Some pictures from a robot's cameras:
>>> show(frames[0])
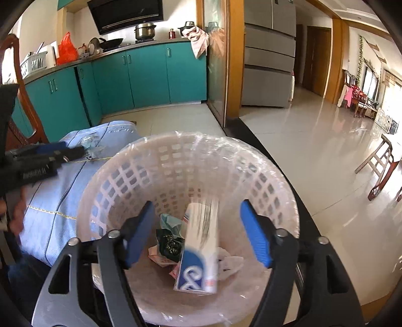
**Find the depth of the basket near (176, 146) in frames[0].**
It's roughly 26.8 cm from the lens.

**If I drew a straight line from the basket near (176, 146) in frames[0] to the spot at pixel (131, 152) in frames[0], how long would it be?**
I'd say 7.8 cm.

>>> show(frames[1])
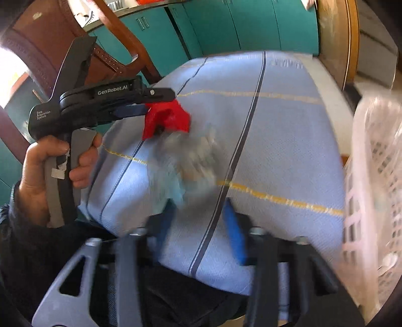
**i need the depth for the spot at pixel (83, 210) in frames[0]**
14.4 cm or so.

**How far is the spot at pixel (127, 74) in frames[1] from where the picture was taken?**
About 29.4 cm from the camera.

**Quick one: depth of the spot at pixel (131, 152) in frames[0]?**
23.6 cm.

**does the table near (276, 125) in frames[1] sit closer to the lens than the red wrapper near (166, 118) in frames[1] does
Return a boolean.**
True

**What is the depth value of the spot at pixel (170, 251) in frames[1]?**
Estimated at 13.3 cm.

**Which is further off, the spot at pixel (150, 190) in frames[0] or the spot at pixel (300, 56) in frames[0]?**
The spot at pixel (300, 56) in frames[0] is further away.

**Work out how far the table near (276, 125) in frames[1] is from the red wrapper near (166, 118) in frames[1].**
I get 15.1 cm.

